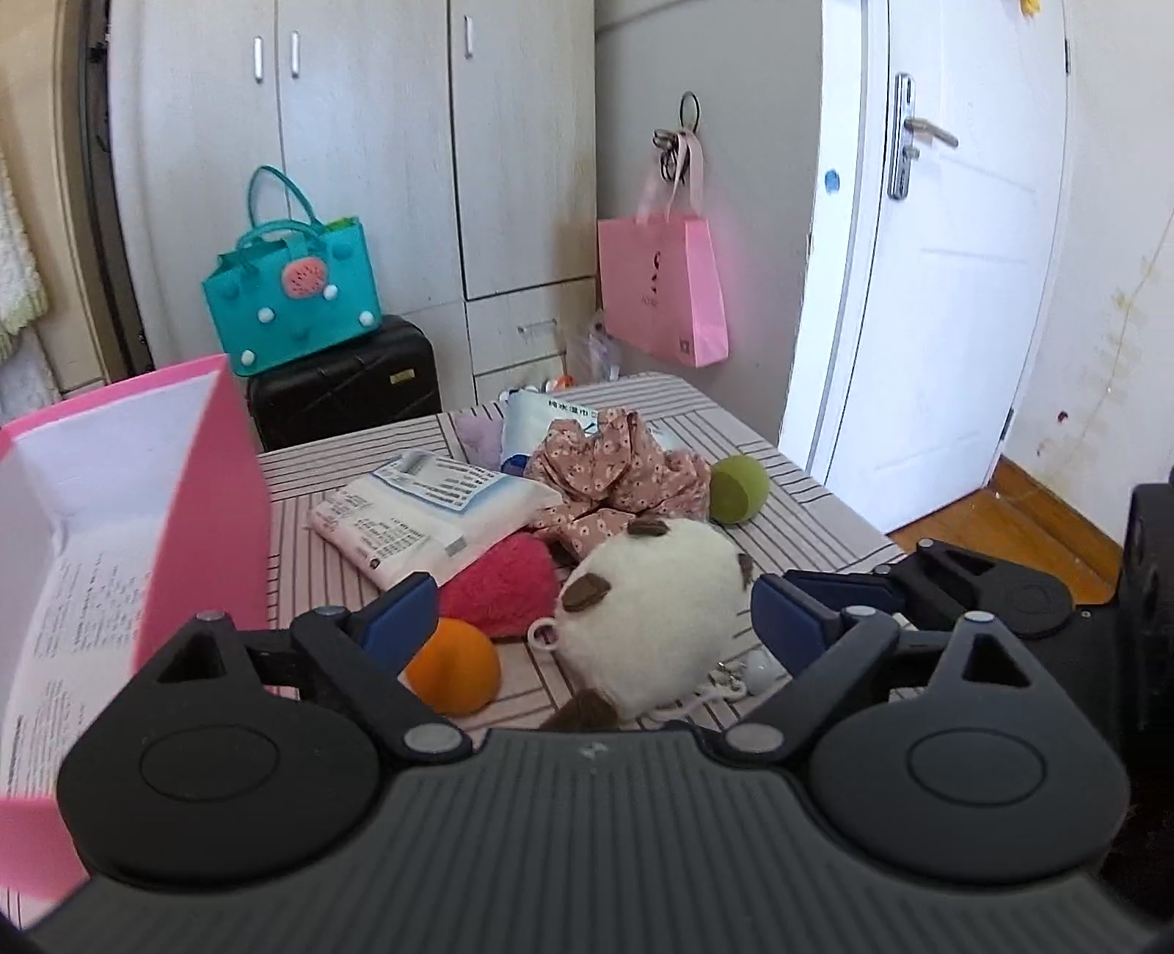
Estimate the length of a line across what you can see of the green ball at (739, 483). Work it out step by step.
True span ≈ 4.1 cm
Opposite edges: (739, 454), (739, 524)
Apparent span = 524 - 454 = 70 px
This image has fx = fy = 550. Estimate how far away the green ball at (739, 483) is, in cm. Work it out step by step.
Depth = focal length · true span / apparent span = 550 · 4.1 / 70 = 32.2 cm
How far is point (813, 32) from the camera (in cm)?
55.7
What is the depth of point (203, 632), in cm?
7.4
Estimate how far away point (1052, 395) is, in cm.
113.7
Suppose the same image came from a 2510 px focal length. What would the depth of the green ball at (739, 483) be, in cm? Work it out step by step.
Depth = focal length · true span / apparent span = 2510 · 4.1 / 70 = 147.0 cm
